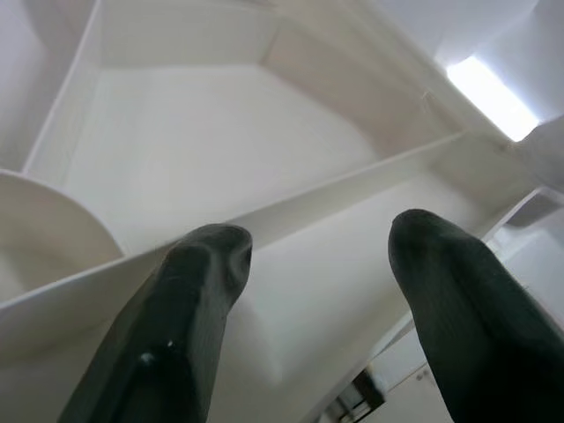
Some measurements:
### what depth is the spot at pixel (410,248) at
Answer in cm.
Estimated at 8.8 centimeters.

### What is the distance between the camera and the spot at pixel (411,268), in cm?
It's 8.8 centimeters away.

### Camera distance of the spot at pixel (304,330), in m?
The camera is 0.129 meters from the spot at pixel (304,330).

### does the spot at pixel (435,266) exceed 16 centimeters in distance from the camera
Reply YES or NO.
NO.

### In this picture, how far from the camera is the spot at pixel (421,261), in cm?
Somewhere near 8.1 centimeters.

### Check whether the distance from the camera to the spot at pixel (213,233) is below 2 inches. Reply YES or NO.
NO.

